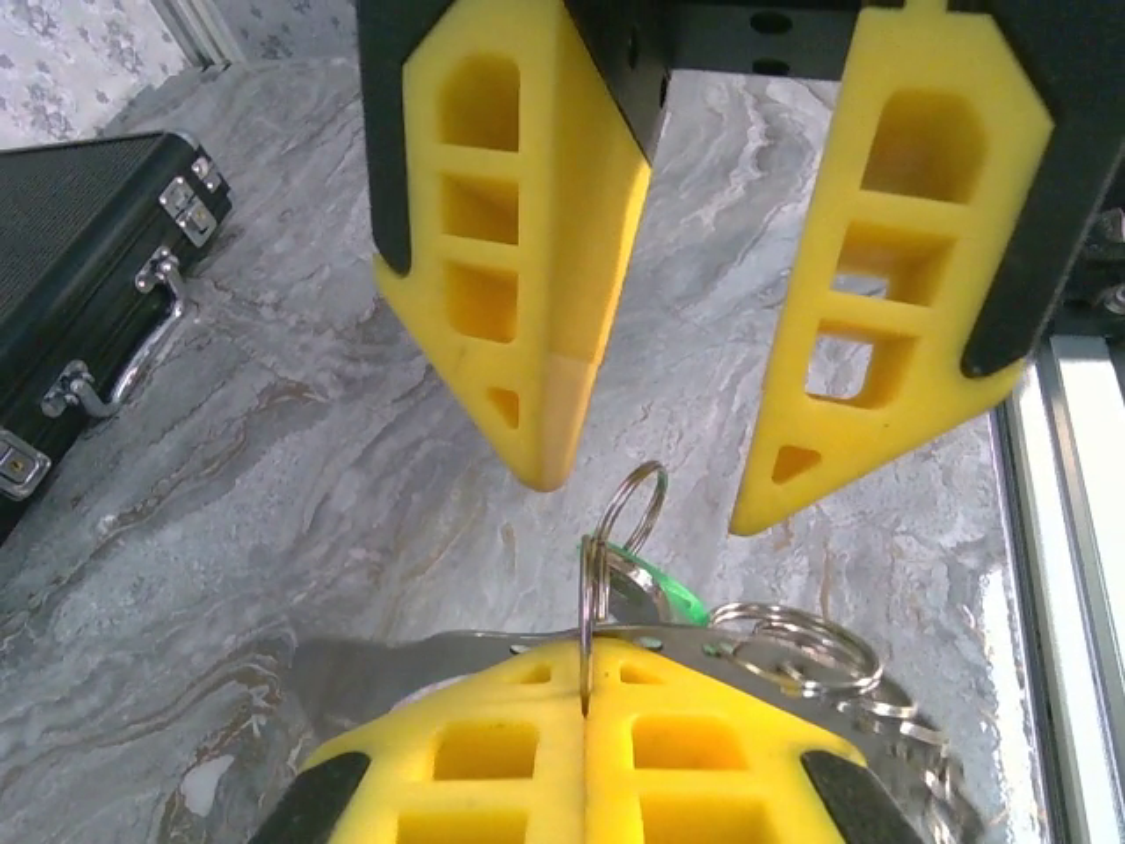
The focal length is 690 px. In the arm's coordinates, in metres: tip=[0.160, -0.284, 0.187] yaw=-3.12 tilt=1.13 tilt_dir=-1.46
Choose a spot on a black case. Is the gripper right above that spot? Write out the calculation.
Black case: pixel (108, 218)
Spot straight below the gripper: below the image
Error right in the image: about -0.303 m
Error up in the image: about 0.319 m
Image right, in the arm's axes = (cos(yaw), sin(yaw)) = (cos(-3.12), sin(-3.12)) = (-1.000, -0.022)
Image up, in the arm's axes = (-sin(yaw), cos(yaw)) = (0.022, -1.000)
Move = error right * image right + error up * image up = -0.303 * (-1.000, -0.022) + 0.319 * (0.022, -1.000) = (0.310, -0.312) m
Target = tip + move = (0.160, -0.284) + (0.310, -0.312) = (0.470, -0.596) m
Distance to move = sqrt(0.310^2 + (-0.312)^2) = 0.440 m
Lined up (within 0.02 m)? 0.440 >= 0.02, so no
